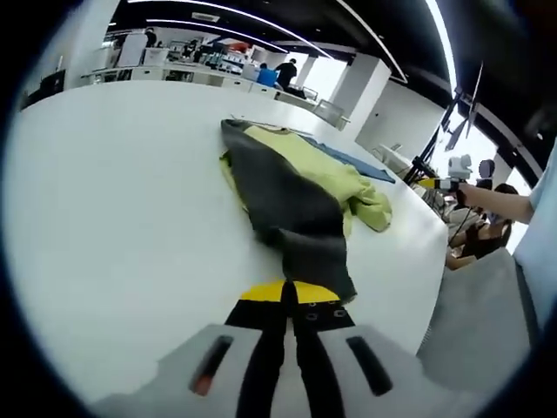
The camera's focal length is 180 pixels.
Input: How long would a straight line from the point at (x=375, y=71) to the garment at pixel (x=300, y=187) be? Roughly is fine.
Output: 4.67 meters
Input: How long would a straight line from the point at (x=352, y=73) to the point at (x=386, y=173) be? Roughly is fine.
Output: 4.35 meters
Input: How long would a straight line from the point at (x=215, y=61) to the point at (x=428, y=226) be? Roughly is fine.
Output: 6.00 meters
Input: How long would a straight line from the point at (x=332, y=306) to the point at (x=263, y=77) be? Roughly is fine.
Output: 2.82 meters
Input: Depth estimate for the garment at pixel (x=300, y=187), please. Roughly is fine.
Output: 0.19 meters
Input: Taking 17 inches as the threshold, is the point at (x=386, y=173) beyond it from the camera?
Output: yep
